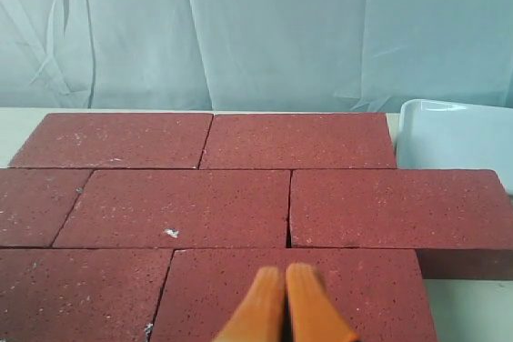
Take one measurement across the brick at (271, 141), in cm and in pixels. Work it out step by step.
Physical span: about 23.2 cm
Opposite edges: (207, 142), (390, 140)
Span in pixels = sqrt((390 - 207)^2 + (142 - 140)^2) = 183 px
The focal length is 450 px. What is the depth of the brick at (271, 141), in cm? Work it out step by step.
Distance = focal length * physical span / span in pixels = 450 * 23.2 / 183 = 57.0 cm
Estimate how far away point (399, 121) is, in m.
0.670
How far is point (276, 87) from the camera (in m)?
0.723
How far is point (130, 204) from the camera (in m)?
0.496
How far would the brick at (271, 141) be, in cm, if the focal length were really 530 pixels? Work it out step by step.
Distance = focal length * physical span / span in pixels = 530 * 23.2 / 183 = 67.2 cm
